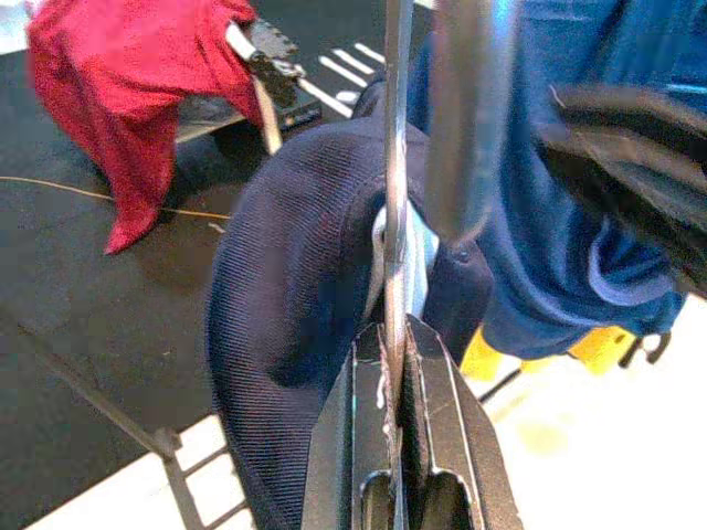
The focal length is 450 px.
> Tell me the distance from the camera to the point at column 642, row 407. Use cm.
92.5cm
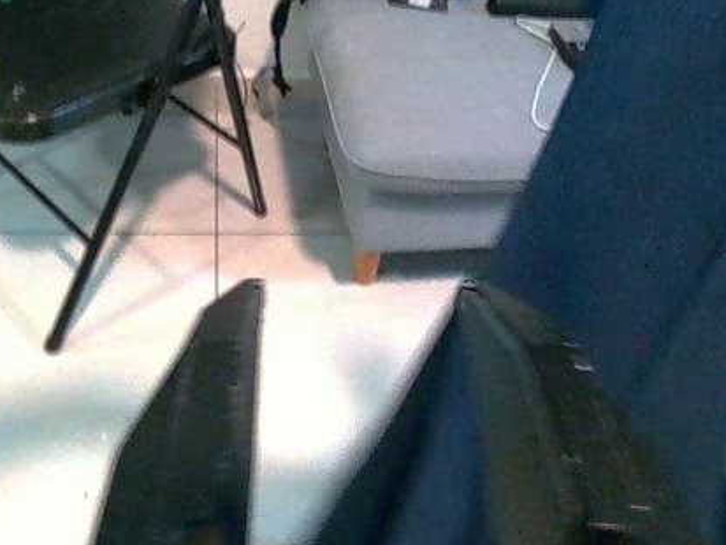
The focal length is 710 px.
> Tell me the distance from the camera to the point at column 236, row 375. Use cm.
8.3cm
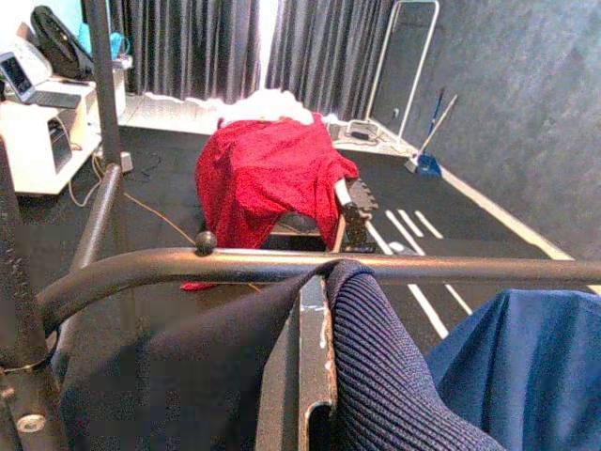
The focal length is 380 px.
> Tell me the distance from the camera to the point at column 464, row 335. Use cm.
50.5cm
